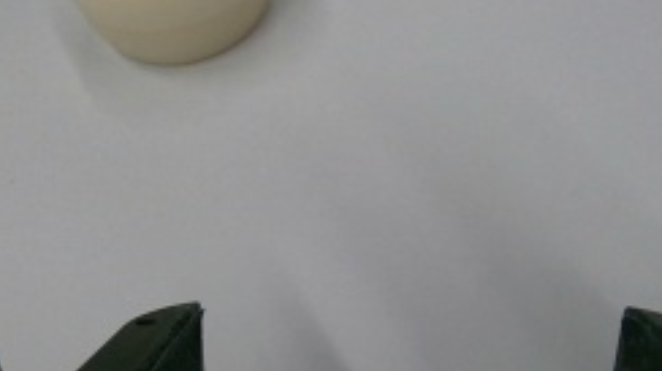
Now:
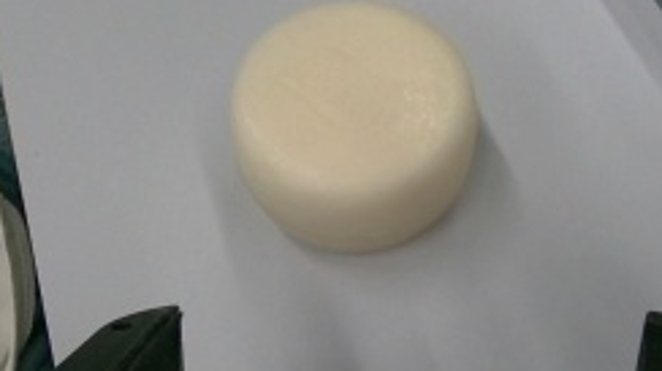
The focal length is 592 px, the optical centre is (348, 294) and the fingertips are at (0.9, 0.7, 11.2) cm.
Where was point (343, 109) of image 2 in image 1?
out of view
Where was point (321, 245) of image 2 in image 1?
[158, 58]
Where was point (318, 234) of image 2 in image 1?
[149, 32]
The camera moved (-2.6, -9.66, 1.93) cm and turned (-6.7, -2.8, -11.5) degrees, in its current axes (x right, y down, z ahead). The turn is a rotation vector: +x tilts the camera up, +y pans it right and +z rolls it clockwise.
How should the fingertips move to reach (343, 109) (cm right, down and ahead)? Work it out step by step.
Same point in image 1: out of view, so can't triangulate
Depth ≈ 14.5 cm
Right of the camera = (x - centre x) · depth / focal length = (343 - 348) · 14.5 / 592 = -0.1 cm
Down from the camera = (y - centre y) · depth / focal length = (109 - 294) · 14.5 / 592 = -4.5 cm
From the fingertips = (right, down, depth) - fingertips = (-0.1, -4.5, 14.5) - (0.9, 0.7, 11.2) = (-1.0, -5.2, 3.3) cm
Would closing now pinch that exact spot? no
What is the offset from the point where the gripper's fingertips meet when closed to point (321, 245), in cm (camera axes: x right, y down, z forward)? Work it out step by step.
Same point in image 1: (158, 58)
Lens distortion: small
With the camera's turn undone = (158, 58) rotated by (6.7, 2.8, 11.5) degrees = (239, -55)
Disparity in y = -55 - 245 = -300 px
Pixels from centre = -55 - 294 = -349 px
Depth = (focal length · move down - pixels from centre · move ahead) / disparity = (592 · (-9.66) - (-349) · 1.93) / (-300) = (-5718.72 - (-673.57)) / (-300) = -5045.15 / (-300) = 16.8 cm
Right of the camera = (x - centre x) · depth / focal length = (321 - 348) · 16.8 / 592 = -0.8 cm
Down from the camera = (y - centre y) · depth / focal length = (245 - 294) · 16.8 / 592 = -1.4 cm
From the fingertips = (right, down, depth) - fingertips = (-0.8, -1.4, 16.8) - (0.9, 0.7, 11.2) = (-1.7, -2.1, 5.6) cm
Would closing now pinch that exact spot? no
